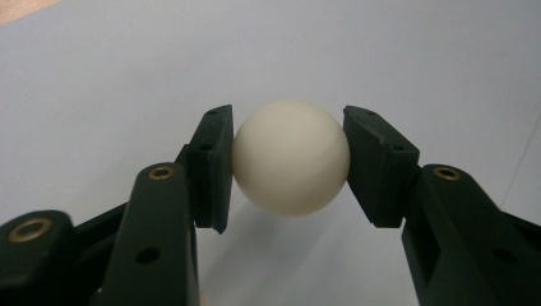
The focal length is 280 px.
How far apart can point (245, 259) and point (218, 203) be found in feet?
0.186

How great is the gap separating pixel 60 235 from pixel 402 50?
23.4 centimetres

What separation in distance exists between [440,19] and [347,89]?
129 mm

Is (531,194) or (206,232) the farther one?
(531,194)

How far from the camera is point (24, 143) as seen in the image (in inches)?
5.55

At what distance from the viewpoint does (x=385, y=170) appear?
0.270 ft

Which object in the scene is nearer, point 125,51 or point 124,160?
point 124,160

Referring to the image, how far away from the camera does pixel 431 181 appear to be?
74mm

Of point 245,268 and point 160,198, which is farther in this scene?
point 245,268

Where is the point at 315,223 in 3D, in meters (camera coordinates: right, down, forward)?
(0.024, 0.037, 0.144)

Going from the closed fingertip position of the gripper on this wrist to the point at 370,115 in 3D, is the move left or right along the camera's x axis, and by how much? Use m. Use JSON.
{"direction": "right", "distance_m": 0.034}

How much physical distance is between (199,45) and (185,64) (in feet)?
0.062

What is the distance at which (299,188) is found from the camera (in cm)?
9.6

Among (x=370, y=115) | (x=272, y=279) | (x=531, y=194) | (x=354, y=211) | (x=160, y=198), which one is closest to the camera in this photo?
(x=160, y=198)

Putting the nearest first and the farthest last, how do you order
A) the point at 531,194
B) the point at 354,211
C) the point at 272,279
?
the point at 272,279
the point at 354,211
the point at 531,194

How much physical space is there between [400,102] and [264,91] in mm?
93

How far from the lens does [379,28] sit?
21.9 cm

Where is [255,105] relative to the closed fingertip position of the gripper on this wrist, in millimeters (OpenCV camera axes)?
(-13, -25, 63)

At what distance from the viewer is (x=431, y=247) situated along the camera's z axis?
2.91 inches

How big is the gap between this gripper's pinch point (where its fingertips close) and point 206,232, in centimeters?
6.2

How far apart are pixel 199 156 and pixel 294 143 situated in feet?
0.109

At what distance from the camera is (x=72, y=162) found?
140 mm

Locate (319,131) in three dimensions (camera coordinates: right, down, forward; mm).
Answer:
(18, -8, 102)

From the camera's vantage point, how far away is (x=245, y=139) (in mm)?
103

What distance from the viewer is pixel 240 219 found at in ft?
0.456

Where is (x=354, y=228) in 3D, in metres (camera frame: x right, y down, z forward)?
(0.044, 0.040, 0.145)

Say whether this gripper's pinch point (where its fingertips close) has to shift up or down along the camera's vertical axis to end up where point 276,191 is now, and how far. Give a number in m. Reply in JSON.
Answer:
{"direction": "down", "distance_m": 0.018}
